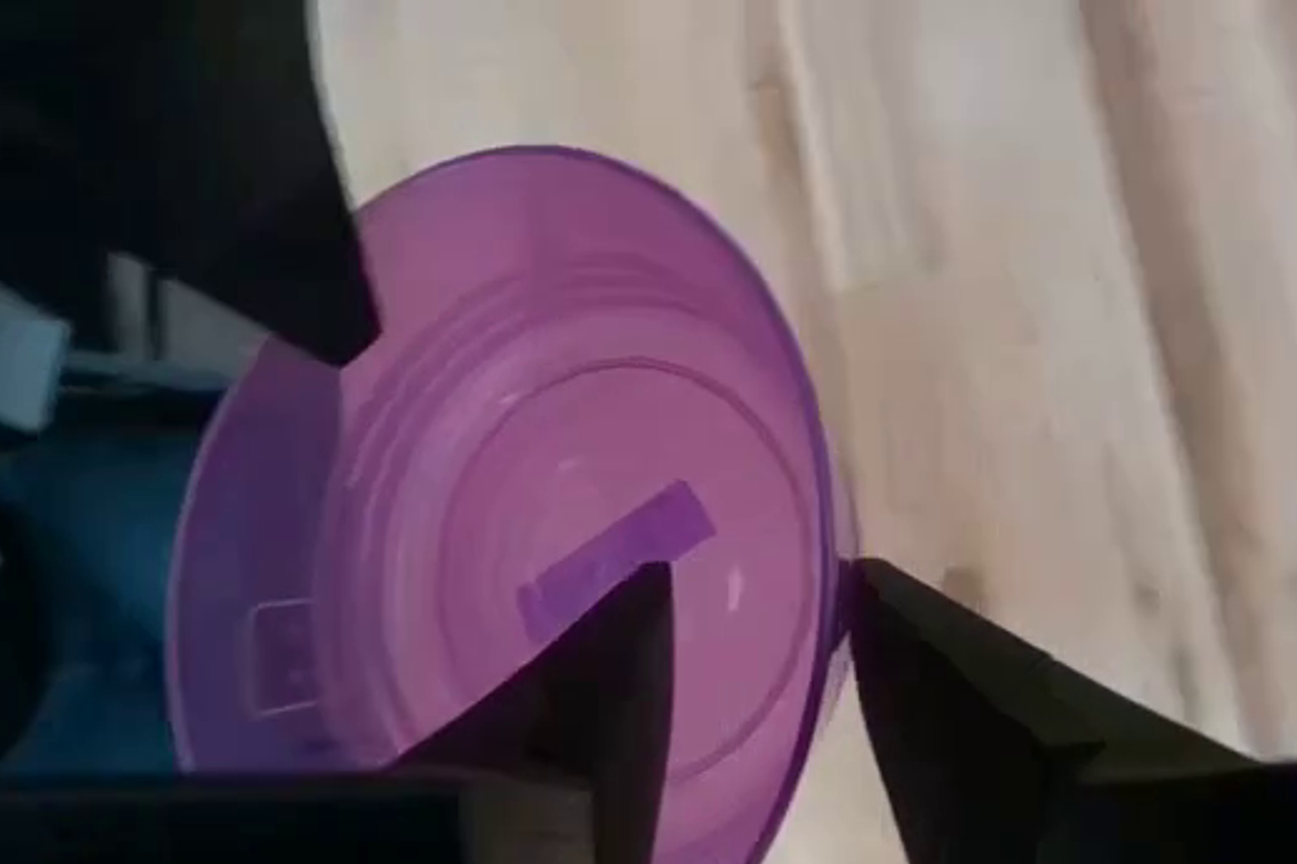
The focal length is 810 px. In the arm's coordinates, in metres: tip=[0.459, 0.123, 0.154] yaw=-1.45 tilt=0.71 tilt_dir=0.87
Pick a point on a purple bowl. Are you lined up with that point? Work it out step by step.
Purple bowl: at (564, 437)
Going straight down, the gripper lands at: (995, 581)
Error right in the image ≈ -0.045 m
Error up in the image ≈ 0.027 m
Image right, in the arm's axes = (cos(yaw), sin(yaw)) = (cos(-1.45), sin(-1.45)) = (0.121, -0.993)
Image up, in the arm's axes = (-sin(yaw), cos(yaw)) = (0.993, 0.121)
Move = error right * image right + error up * image up = -0.045 * (0.121, -0.993) + 0.027 * (0.993, 0.121) = (0.021, 0.048) m
New position = tip + move = (0.459, 0.123) + (0.021, 0.048) = (0.480, 0.171) m
Length of the move = sqrt(0.021^2 + 0.048^2) = 0.052 m
Lined up (within 0.02 m)? 0.052 >= 0.02, so no
